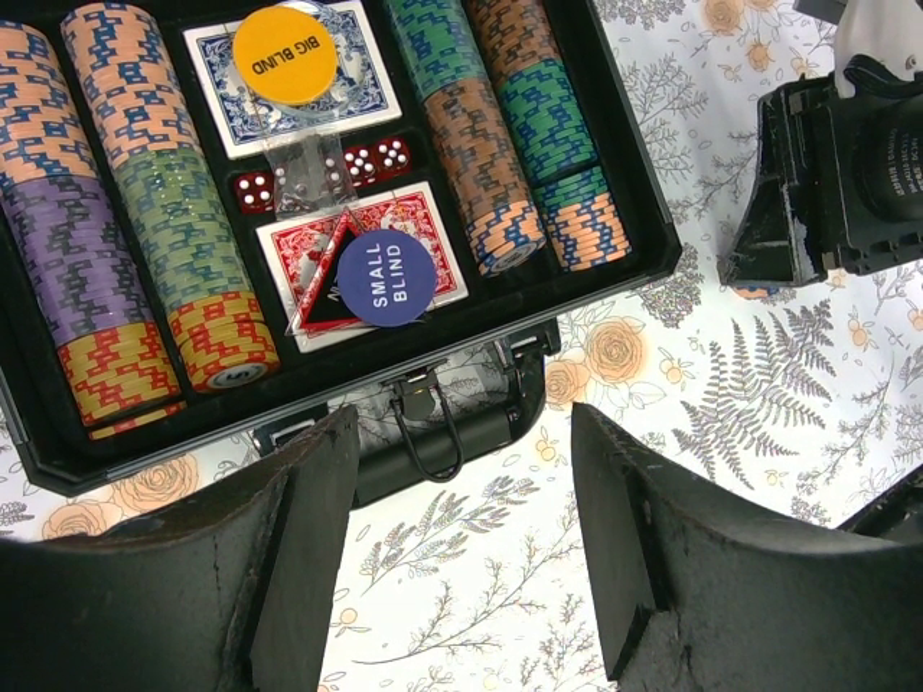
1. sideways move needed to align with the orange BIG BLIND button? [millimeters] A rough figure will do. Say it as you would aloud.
eighty-six millimetres left
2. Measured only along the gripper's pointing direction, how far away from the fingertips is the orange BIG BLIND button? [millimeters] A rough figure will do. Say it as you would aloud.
two hundred one millimetres
